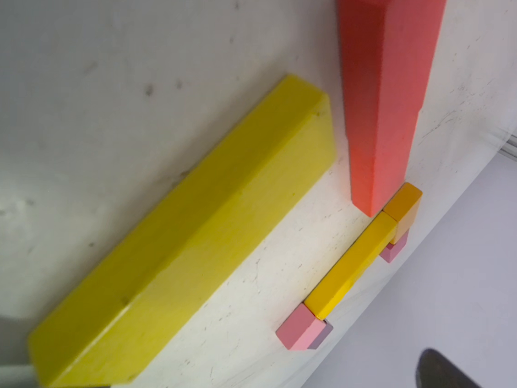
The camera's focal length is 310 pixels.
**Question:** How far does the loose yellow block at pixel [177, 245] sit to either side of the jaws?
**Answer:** Left: 0.020 m.

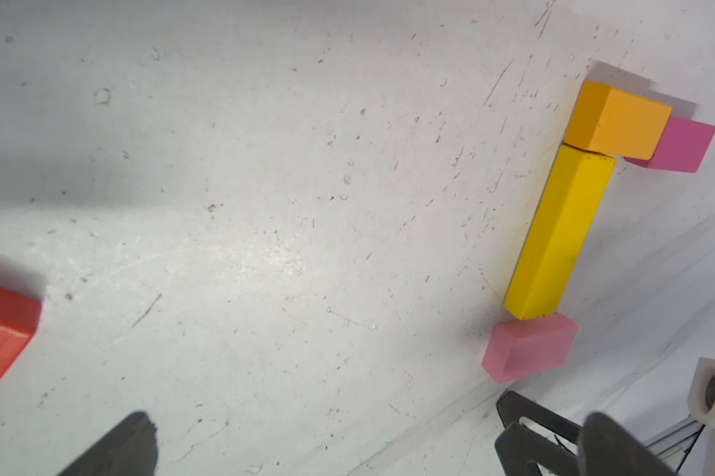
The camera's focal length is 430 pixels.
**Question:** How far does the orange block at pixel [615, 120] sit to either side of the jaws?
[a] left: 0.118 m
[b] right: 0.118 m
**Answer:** [b]

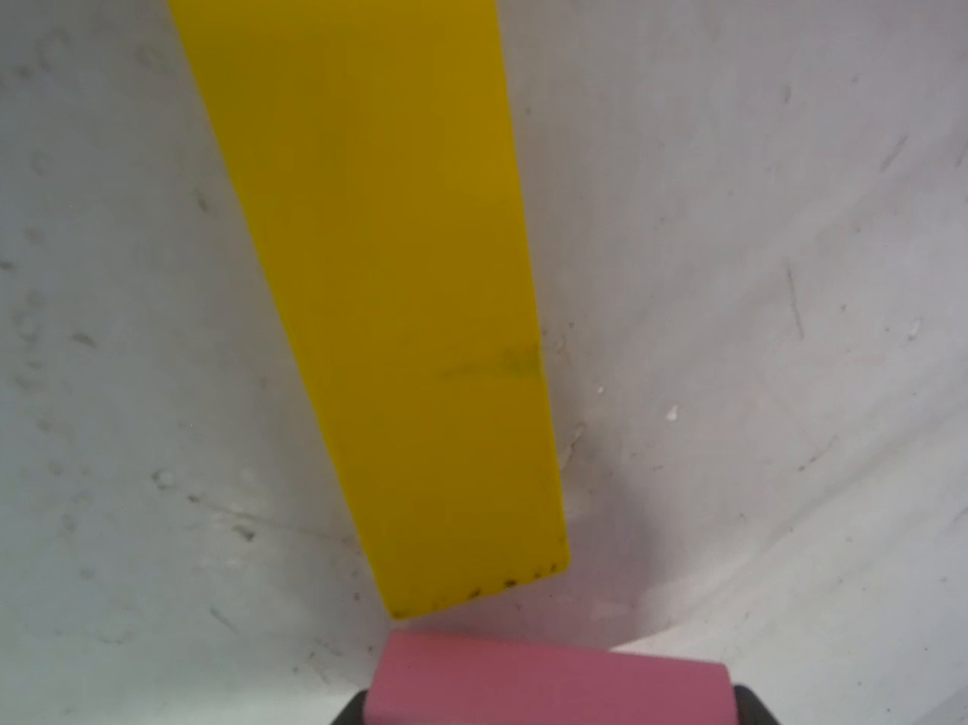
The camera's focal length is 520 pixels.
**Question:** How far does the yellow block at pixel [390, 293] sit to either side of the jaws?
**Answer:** Left: 0.019 m.

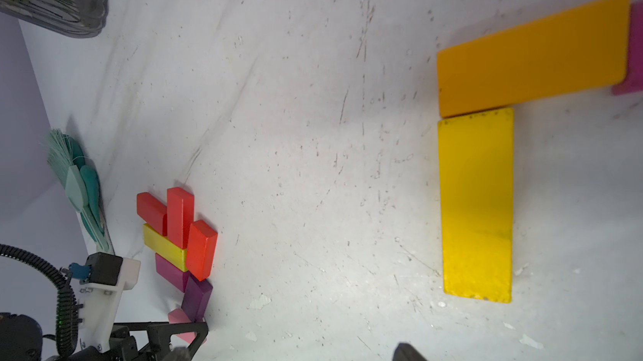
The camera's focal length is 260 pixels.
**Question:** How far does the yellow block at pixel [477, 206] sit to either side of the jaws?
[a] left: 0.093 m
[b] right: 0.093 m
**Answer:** [b]

